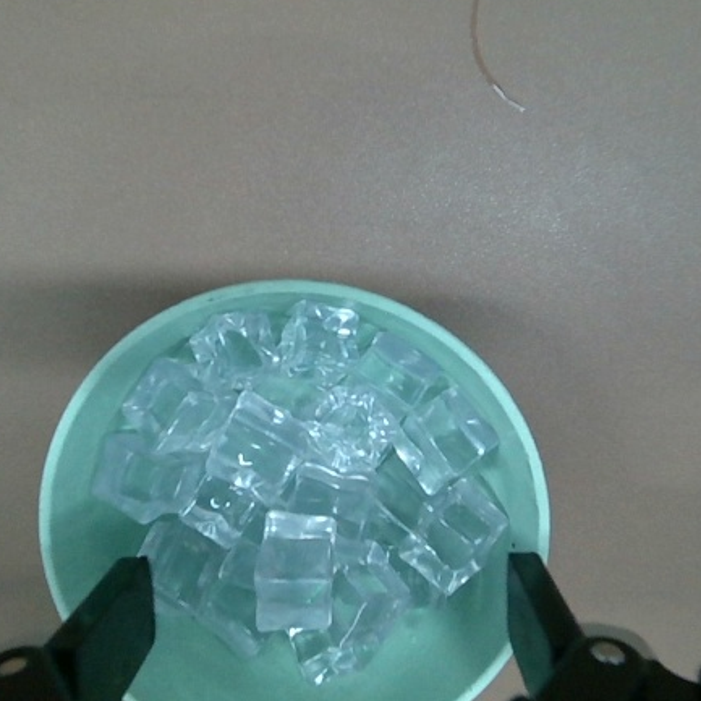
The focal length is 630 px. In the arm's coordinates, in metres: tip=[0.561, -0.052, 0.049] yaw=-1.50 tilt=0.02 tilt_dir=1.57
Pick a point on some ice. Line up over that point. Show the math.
Ice: at (293, 564)
Going straight down, the gripper lands at: (335, 534)
Gap right in the image ≈ -0.013 m
Gap up in the image ≈ -0.010 m
Image right, in the arm's axes = (cos(yaw), sin(yaw)) = (cos(-1.50), sin(-1.50)) = (0.071, -0.997)
Image up, in the arm's axes = (-sin(yaw), cos(yaw)) = (0.997, 0.071)
Move = gap right · image right + gap up · image up = -0.013 · (0.071, -0.997) + (-0.010) · (0.997, 0.071) = (-0.011, 0.012) m
New position = tip + move = (0.561, -0.052) + (-0.011, 0.012) = (0.550, -0.040) m
Distance to move = √((-0.011)² + 0.012²) = 0.016 m
Lined up before moving (within 0.02 m)? 0.016 < 0.02, so yes
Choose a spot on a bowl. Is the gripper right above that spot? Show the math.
Bowl: at (441, 658)
Going straight down, the gripper lands at: (335, 534)
Gap right in the image ≈ 0.030 m
Gap up in the image ≈ -0.034 m
Image right, in the arm's axes = (cos(yaw), sin(yaw)) = (cos(-1.50), sin(-1.50)) = (0.071, -0.997)
Image up, in the arm's axes = (-sin(yaw), cos(yaw)) = (0.997, 0.071)
Move = gap right · image right + gap up · image up = 0.030 · (0.071, -0.997) + (-0.034) · (0.997, 0.071) = (-0.032, -0.032) m
New position = tip + move = (0.561, -0.052) + (-0.032, -0.032) = (0.529, -0.084) m
Distance to move = √((-0.032)² + (-0.032)²) = 0.045 m
Lined up (within 0.02 m)? 0.045 ≥ 0.02, so no
